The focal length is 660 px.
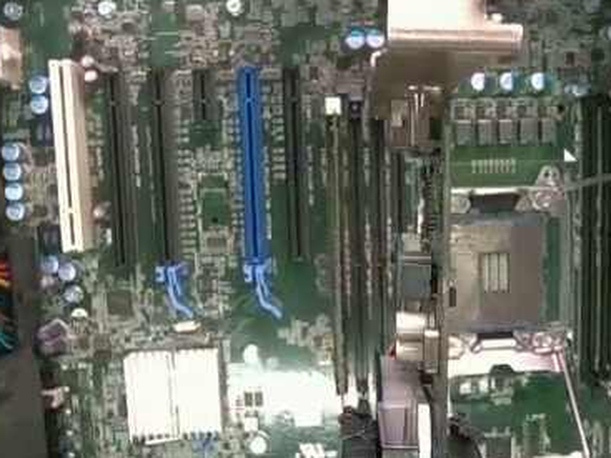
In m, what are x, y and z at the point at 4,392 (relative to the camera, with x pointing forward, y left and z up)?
(0.275, 0.120, -0.066)

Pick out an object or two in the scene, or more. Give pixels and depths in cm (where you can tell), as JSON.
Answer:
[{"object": "green motherboard", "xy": [227, 325], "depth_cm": 32.3}, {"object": "bracket", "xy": [437, 14], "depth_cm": 10.9}, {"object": "gpu", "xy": [412, 243]}]

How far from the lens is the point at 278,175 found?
1.033ft

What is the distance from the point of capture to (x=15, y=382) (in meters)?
0.284

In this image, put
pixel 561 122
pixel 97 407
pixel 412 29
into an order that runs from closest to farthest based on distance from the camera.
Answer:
pixel 412 29, pixel 561 122, pixel 97 407

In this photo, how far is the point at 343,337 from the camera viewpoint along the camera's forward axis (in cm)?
31.8

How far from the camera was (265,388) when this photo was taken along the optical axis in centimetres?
32.6

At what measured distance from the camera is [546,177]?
1.021 feet

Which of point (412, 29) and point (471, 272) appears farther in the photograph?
point (471, 272)

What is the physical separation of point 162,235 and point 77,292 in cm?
4.9

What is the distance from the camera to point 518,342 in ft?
1.031

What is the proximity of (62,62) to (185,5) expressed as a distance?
60 millimetres

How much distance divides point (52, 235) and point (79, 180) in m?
0.031

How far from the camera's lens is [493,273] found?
0.315 m

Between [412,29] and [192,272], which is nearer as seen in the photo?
[412,29]

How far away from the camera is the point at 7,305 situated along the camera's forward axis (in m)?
0.304

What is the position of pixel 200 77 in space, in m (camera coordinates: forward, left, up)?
(0.305, 0.047, 0.069)

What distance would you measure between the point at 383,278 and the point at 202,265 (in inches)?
3.43
